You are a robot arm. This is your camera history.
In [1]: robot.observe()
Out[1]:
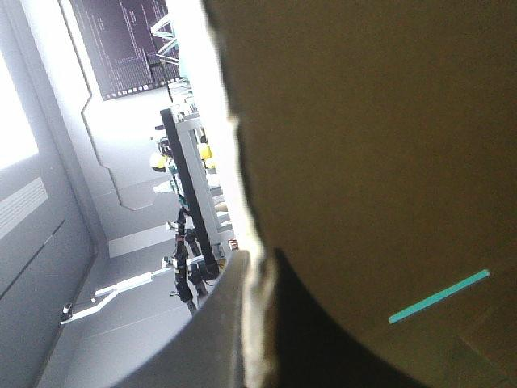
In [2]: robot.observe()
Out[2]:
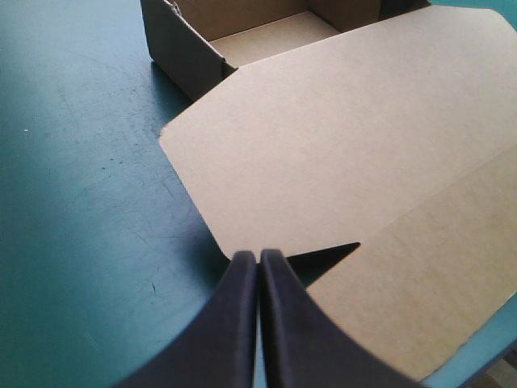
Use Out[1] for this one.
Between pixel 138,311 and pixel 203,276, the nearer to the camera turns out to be pixel 203,276.
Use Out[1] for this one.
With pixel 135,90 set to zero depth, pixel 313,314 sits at -4.36 m.
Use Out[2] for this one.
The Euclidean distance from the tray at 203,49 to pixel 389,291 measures 0.28 m.
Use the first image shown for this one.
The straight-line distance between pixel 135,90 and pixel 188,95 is 1.20 m.
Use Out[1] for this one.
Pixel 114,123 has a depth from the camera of 4.46 m.
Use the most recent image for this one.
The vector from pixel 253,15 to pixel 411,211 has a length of 0.38 m.
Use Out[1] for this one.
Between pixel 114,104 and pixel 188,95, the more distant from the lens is pixel 114,104.
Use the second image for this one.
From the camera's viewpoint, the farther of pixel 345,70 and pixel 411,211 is pixel 345,70.
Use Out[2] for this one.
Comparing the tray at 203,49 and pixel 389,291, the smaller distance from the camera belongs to pixel 389,291.
